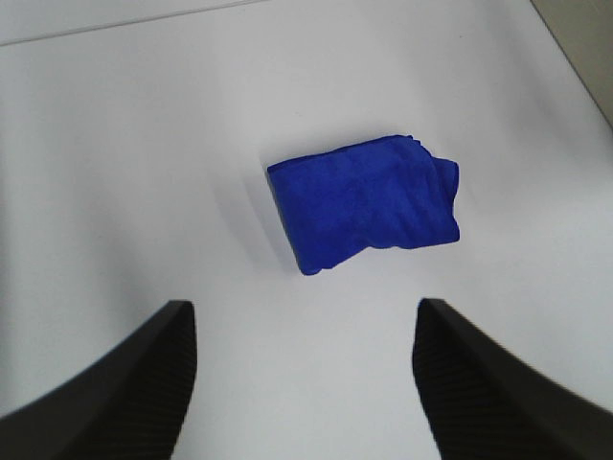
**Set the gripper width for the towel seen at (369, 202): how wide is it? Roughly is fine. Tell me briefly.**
About 100mm across.

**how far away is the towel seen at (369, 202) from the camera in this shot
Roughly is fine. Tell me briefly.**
The camera is 425mm from the towel seen at (369, 202).

